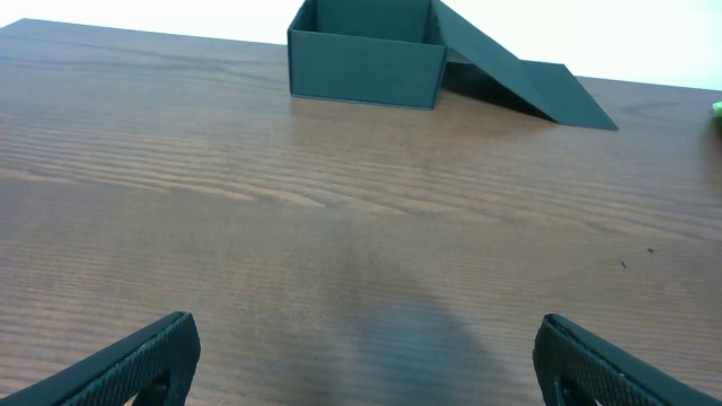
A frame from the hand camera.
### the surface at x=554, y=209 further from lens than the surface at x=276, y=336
Yes

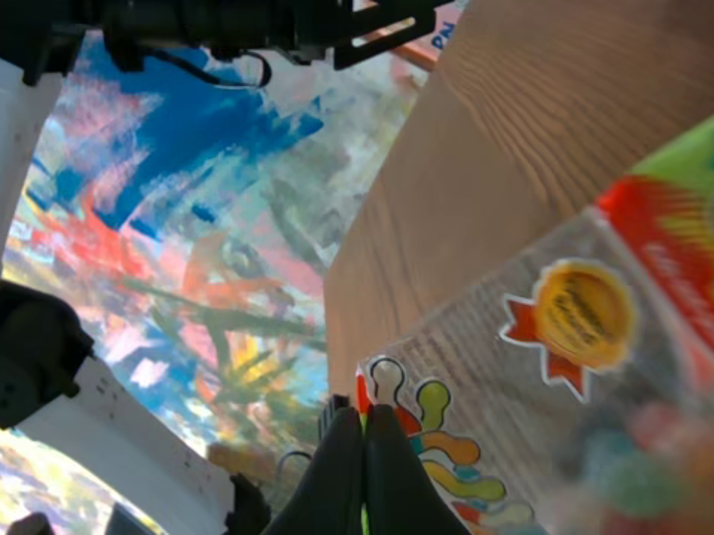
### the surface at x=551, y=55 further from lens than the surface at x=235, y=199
No

